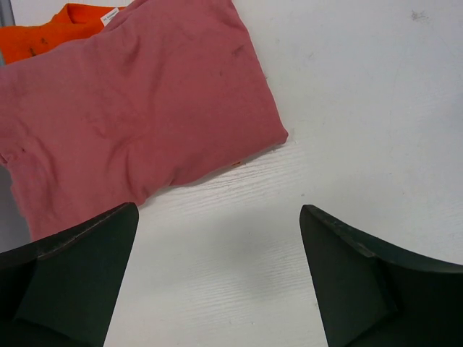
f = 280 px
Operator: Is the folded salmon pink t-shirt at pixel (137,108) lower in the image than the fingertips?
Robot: No.
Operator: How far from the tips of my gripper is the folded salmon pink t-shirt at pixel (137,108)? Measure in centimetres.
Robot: Approx. 21.0 centimeters.
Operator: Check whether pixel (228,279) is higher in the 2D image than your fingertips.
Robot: No.
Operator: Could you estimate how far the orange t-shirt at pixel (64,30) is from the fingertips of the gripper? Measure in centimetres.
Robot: Approx. 31.4 centimeters.
